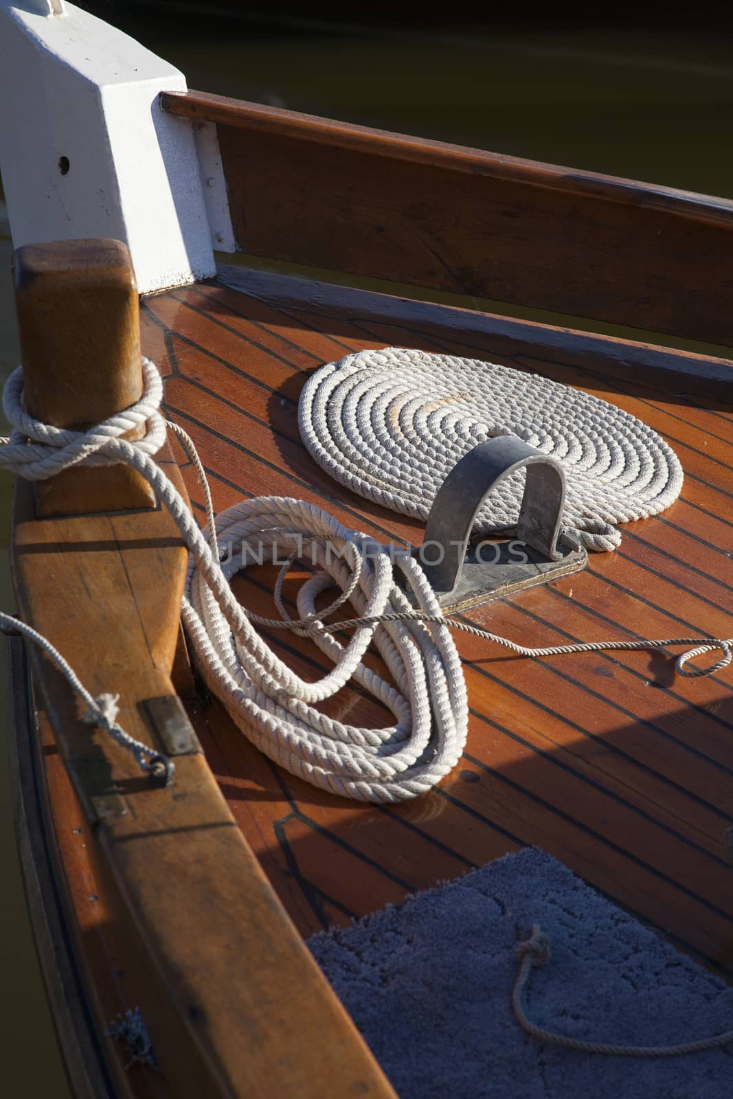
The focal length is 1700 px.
- I'd like to know the width of the metal chock. Tell me briefly.
- Around 0.18 m, I'd say.
- closer to camera: the white nautical rope at pixel column 464, row 410 or the wooden bollard? Answer in a sentence.
- It's the wooden bollard.
- What would a ruler say the wooden bollard is, lengthwise? Tell me briefly.
- About 0.25 m.
- How far from the camera would you say the metal chock is? Tell me briefly.
- Maybe 2.06 m.
